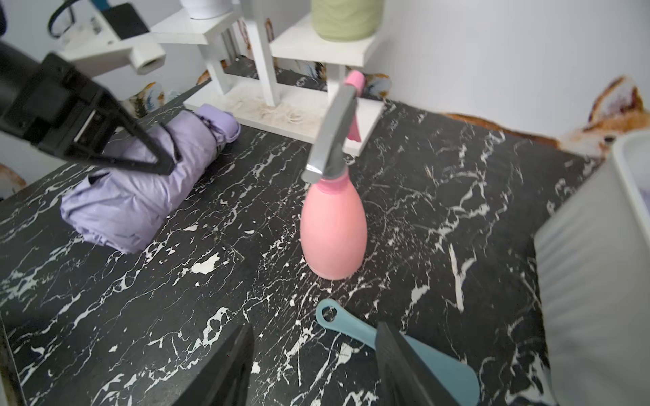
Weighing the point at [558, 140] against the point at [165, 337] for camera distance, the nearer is the point at [165, 337].
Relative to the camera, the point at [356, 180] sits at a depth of 388 millimeters.
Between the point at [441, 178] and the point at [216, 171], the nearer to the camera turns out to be the point at [441, 178].
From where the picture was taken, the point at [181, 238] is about 357 millimeters away.
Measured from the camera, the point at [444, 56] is 428 millimeters away.
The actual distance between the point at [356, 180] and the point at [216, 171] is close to 265 millimeters.
